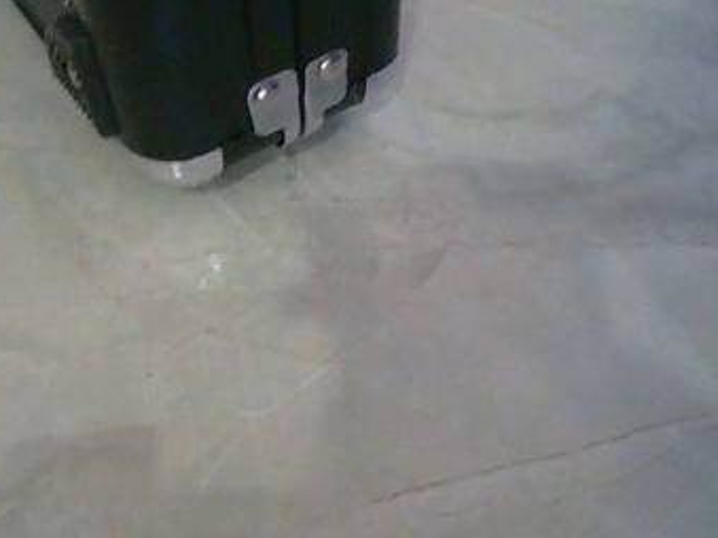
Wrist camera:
point-to-point distance the spot at pixel (492, 342)–the spot at pixel (113, 390) (mm) ... 74
the spot at pixel (337, 58) depth (mm) ... 167
measured depth of the spot at pixel (113, 390) (mm) ... 159
